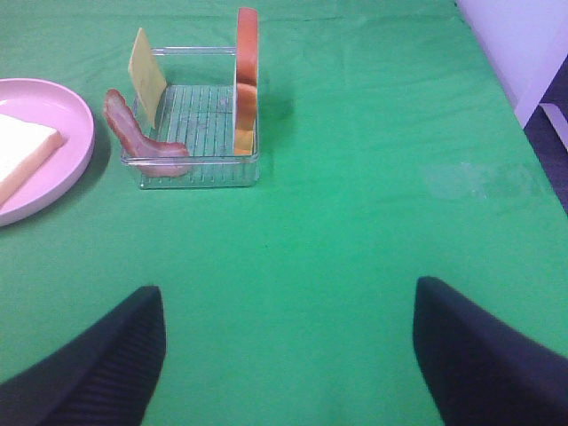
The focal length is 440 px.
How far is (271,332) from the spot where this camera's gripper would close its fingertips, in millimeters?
252

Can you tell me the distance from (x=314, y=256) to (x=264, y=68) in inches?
11.65

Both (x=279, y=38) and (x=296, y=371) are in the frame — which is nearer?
(x=296, y=371)

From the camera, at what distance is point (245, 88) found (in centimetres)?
40.7

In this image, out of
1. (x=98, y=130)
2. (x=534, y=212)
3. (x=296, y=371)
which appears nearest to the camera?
(x=296, y=371)

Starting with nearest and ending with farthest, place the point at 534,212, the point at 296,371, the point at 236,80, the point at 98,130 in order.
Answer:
the point at 296,371, the point at 236,80, the point at 534,212, the point at 98,130

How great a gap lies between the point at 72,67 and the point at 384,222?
44.2 cm

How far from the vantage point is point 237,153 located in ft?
1.53

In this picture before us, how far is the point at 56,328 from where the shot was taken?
357 millimetres

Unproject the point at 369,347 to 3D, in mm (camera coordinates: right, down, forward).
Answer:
(68, 120, 354)

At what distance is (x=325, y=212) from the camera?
17.32 inches

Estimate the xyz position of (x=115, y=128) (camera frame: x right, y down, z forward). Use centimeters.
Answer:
(-15.5, -6.3, 41.1)

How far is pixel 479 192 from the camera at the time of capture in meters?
0.46

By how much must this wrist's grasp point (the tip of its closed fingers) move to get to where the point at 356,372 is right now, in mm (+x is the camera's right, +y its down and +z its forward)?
(55, 103, 222)

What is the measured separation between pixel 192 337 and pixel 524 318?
10.82 inches

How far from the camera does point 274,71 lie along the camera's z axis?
23.20 inches

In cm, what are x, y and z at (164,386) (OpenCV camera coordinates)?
(-8.8, 14.0, 33.1)

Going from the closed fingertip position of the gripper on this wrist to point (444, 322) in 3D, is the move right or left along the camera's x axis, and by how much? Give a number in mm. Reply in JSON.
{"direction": "right", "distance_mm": 36}

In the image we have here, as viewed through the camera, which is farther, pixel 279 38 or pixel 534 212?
pixel 279 38

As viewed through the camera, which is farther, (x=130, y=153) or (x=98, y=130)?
(x=98, y=130)

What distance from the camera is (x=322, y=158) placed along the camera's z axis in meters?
0.49

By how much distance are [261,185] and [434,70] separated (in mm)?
310

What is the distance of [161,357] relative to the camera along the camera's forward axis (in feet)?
0.38

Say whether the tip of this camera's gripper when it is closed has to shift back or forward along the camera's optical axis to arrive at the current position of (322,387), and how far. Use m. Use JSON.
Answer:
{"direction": "forward", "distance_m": 0.214}

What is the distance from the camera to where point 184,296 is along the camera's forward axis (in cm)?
37.7

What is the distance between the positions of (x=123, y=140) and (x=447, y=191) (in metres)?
0.33
